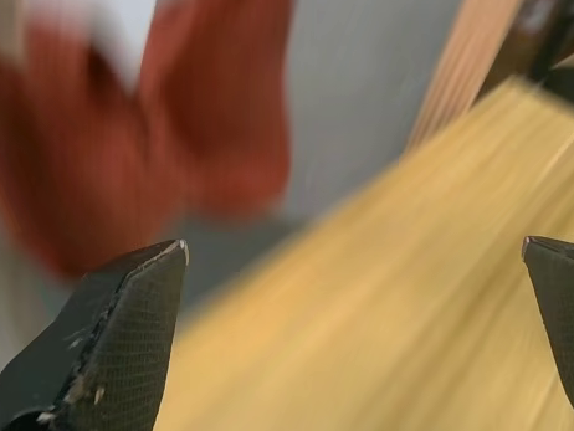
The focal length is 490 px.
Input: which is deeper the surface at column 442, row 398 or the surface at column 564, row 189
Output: the surface at column 564, row 189
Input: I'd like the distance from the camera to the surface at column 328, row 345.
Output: 10.3 inches
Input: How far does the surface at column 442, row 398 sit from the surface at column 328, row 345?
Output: 2.6 inches
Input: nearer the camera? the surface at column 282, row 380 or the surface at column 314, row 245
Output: the surface at column 282, row 380
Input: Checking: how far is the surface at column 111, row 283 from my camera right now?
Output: 3.0 inches
